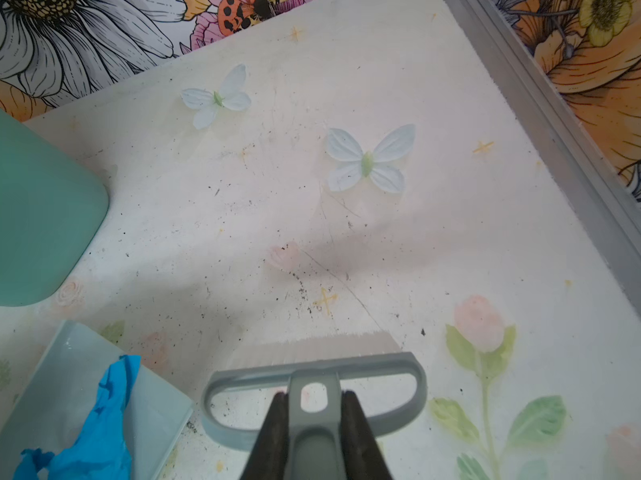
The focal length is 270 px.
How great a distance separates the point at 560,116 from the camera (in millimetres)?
334

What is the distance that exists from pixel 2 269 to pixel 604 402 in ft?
1.857

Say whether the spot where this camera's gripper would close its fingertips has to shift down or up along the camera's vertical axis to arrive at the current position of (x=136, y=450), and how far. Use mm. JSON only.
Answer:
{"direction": "down", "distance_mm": 79}

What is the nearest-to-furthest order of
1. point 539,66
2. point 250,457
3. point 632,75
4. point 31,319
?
point 250,457 → point 632,75 → point 31,319 → point 539,66

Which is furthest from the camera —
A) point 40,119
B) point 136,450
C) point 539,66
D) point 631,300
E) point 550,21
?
point 40,119

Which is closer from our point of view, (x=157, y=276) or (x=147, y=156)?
(x=157, y=276)

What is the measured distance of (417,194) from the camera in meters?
0.294

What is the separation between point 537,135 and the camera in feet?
0.983

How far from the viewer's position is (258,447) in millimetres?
62

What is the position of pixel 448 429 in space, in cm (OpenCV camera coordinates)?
(10.7, 14.9, 22.0)

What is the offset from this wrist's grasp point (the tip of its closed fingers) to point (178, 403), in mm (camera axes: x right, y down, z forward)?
(-96, 51, 89)

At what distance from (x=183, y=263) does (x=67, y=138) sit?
12.35 inches

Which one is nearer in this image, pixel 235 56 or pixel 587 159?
pixel 587 159

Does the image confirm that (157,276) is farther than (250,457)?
Yes

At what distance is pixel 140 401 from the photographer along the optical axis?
0.180 meters

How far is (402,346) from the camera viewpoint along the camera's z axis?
0.247 metres

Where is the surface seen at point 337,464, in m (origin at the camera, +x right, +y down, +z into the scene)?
(0.004, 0.048, 0.060)

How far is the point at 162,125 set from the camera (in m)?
0.397

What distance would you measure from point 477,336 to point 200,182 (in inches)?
13.79

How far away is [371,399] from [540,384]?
13.9cm

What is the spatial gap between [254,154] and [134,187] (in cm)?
17.4

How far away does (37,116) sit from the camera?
1.550 ft

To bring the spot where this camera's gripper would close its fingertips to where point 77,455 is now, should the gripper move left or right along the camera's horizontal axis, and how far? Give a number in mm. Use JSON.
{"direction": "left", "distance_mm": 155}

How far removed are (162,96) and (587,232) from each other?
1.814ft

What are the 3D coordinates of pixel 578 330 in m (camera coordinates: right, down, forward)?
(0.219, 0.072, 0.230)

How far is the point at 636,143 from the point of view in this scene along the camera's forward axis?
0.291 meters

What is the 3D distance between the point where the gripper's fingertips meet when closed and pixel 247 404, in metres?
0.198
